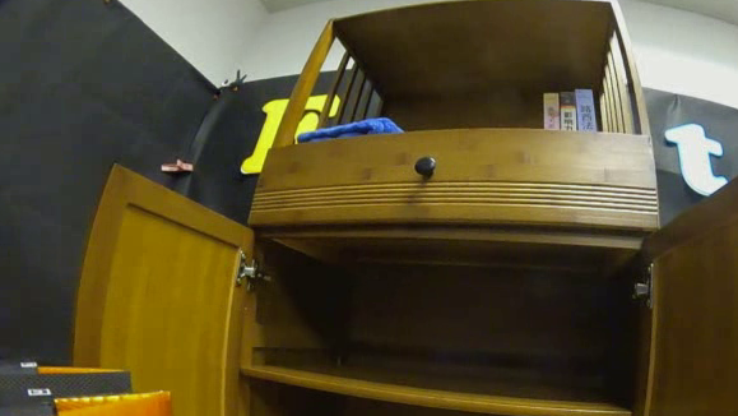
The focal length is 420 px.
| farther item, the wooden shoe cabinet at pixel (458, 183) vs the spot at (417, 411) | spot at (417, 411) |
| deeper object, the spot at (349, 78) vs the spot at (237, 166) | spot at (237, 166) |
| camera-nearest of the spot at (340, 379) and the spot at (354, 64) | spot at (340, 379) |
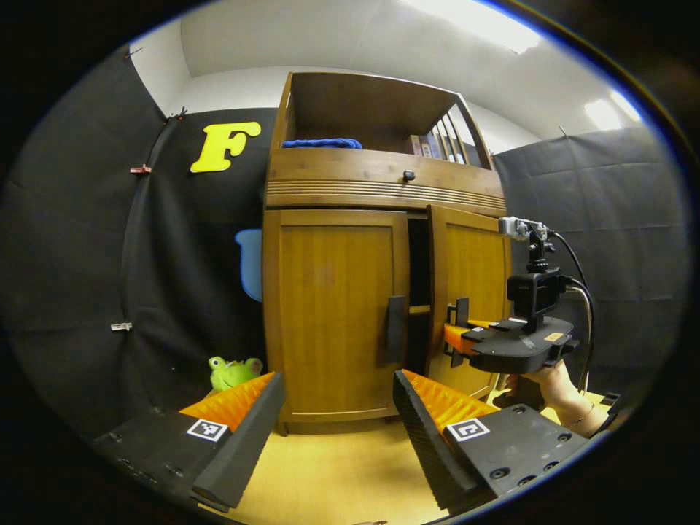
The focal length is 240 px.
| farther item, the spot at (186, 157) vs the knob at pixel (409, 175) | spot at (186, 157) |
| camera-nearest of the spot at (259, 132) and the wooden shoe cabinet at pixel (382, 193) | wooden shoe cabinet at pixel (382, 193) |
